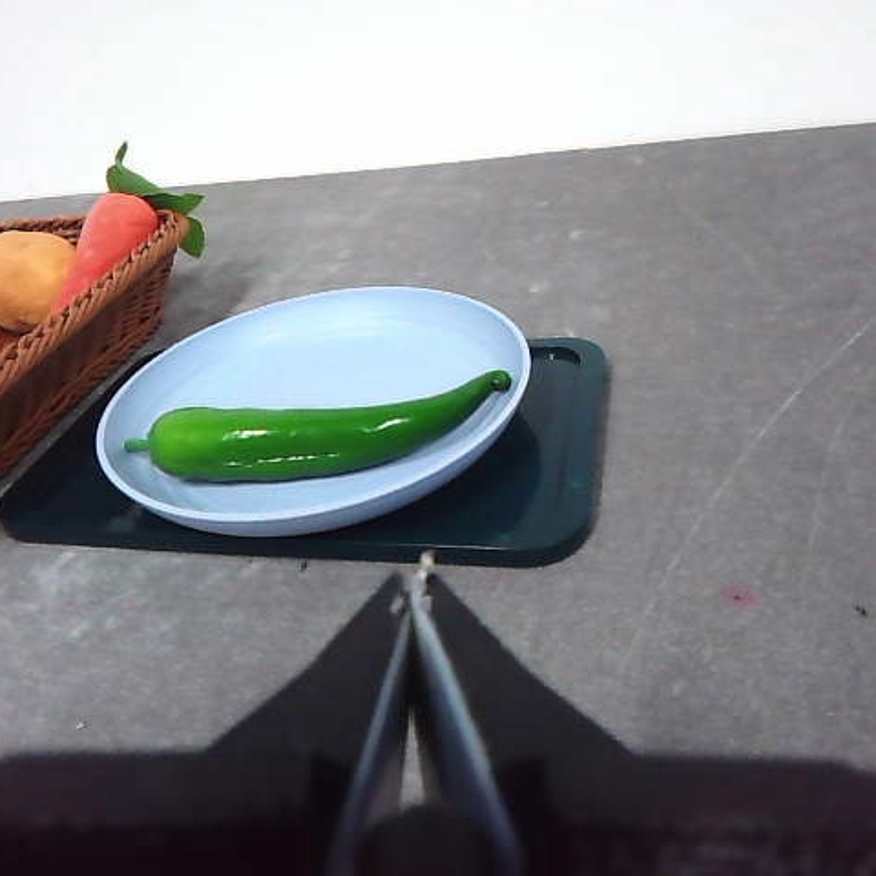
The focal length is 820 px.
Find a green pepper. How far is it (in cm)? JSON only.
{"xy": [318, 438], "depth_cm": 34.1}
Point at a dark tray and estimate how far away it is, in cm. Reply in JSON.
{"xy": [555, 457], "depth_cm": 34.7}
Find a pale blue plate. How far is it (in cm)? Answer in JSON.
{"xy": [362, 338], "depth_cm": 44.1}
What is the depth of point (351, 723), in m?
0.084
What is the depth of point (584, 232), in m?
0.551
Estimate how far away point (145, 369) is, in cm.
40.8
